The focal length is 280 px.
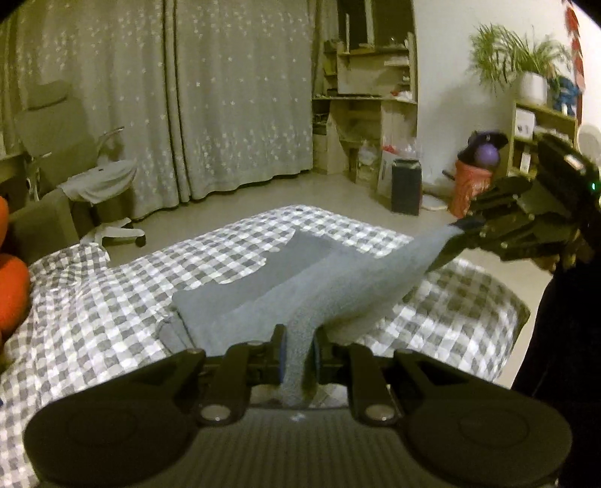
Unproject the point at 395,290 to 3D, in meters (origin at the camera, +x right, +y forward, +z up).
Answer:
(0.073, 0.200, -0.019)

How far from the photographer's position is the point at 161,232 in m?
1.561

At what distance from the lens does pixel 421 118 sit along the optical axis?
69.33 inches

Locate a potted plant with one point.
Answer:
(521, 64)

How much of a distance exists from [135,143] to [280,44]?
1.385 metres

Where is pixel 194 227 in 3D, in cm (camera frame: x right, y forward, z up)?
(-61.8, 160.8, 22.7)

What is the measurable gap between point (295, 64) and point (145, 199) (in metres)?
1.617

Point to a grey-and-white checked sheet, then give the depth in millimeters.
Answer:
[112,300], 348 millimeters

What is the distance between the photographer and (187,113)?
160.9 cm

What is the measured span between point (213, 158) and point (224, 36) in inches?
38.22

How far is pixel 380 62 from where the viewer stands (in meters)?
1.837

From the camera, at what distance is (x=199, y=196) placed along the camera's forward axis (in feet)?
6.318

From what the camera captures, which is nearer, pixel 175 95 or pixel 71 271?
pixel 71 271

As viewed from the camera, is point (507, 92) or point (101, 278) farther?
point (507, 92)

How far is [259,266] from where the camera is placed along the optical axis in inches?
16.79

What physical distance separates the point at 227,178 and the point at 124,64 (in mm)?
1195

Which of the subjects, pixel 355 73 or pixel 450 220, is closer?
pixel 450 220

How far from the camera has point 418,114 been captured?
176.4 cm

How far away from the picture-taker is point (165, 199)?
5.931 ft
